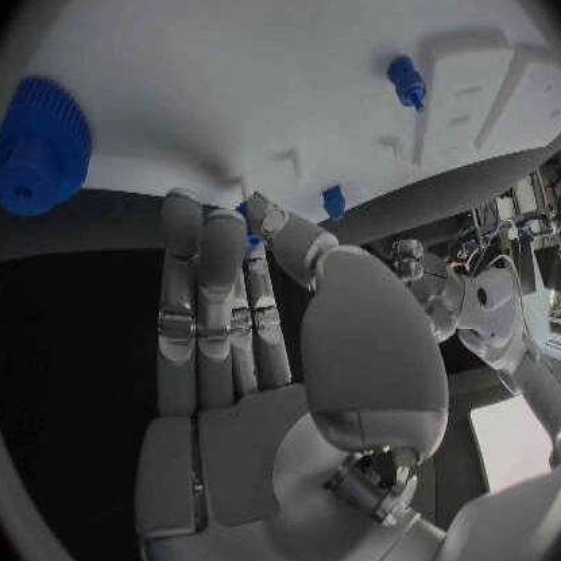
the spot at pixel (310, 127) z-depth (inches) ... 3.6
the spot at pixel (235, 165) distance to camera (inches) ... 4.3
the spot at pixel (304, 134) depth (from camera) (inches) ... 3.8
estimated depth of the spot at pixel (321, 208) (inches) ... 8.6
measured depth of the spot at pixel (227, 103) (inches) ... 2.6
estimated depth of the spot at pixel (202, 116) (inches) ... 2.7
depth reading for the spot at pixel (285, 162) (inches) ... 4.7
